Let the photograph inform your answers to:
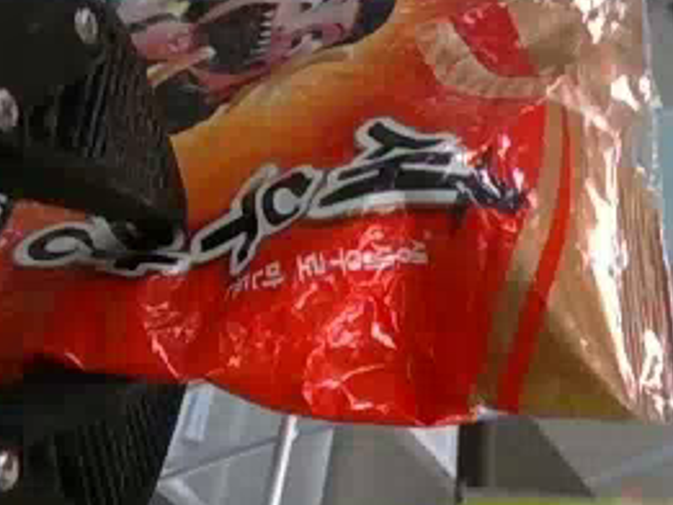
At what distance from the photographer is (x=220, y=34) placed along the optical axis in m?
0.23

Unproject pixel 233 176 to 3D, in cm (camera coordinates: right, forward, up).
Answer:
(-1.8, 19.5, 1.4)

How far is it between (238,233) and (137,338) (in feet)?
0.08

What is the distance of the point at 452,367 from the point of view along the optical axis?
0.16 m

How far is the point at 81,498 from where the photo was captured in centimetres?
15.6

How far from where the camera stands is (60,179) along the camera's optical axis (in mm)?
158

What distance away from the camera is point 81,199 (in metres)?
0.17

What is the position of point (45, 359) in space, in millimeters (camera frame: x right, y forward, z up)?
(-49, 186, -19)

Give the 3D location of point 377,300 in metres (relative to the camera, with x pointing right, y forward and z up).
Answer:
(0.007, 0.167, -0.008)

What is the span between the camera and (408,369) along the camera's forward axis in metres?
0.17

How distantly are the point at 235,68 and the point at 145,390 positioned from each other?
74 millimetres

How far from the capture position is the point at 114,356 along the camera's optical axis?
0.573 feet

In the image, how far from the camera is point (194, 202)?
0.20 metres

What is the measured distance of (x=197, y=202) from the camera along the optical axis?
0.639 feet
